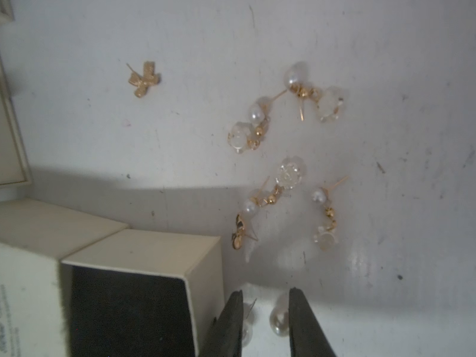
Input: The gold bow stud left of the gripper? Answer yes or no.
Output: Yes
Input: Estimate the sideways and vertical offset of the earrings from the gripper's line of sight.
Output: Left 0.1cm, then up 7.3cm
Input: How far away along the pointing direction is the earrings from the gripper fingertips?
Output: 3.2cm
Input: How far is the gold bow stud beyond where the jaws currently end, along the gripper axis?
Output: 4.6cm
